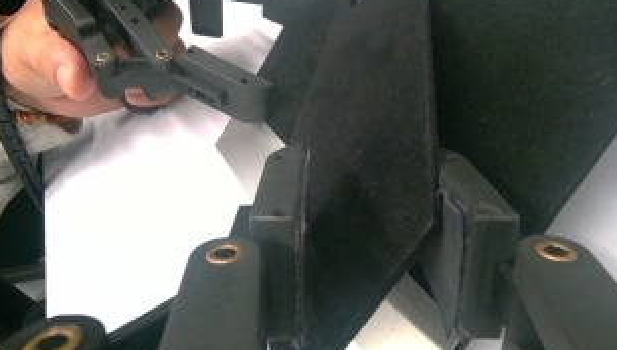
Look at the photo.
Query: I'd like the distance from the camera to the surface at (502, 170). Report lengths in centimetres. No need to be exact.
Result: about 9cm
Query: What distance separates the surface at (122, 310) from the camera? Report lengths in centimetres. No need to be exact.
Result: about 21cm
Query: How far back from the lens is the surface at (106, 69)? Report lengths in centimetres. No need to be exact.
Result: about 19cm
Query: I wonder if the surface at (164, 247) is further away from the camera than the surface at (284, 268). Write 1 for yes and 0 for no.
Result: 1
